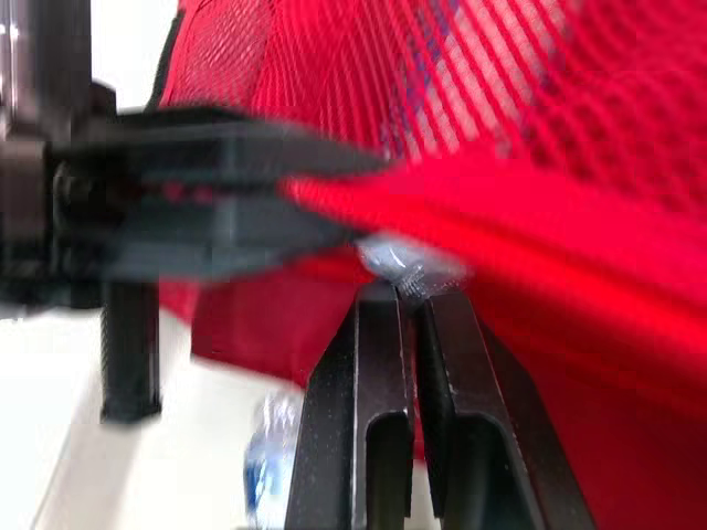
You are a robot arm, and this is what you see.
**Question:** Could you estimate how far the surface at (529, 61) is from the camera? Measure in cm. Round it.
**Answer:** 9 centimeters

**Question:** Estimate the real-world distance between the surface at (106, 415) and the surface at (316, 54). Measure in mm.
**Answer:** 125 millimeters

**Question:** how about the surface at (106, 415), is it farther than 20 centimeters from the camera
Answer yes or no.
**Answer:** no

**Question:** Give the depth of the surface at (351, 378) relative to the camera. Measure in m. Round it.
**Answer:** 0.06 meters

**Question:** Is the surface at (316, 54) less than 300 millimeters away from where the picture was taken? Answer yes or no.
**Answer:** yes

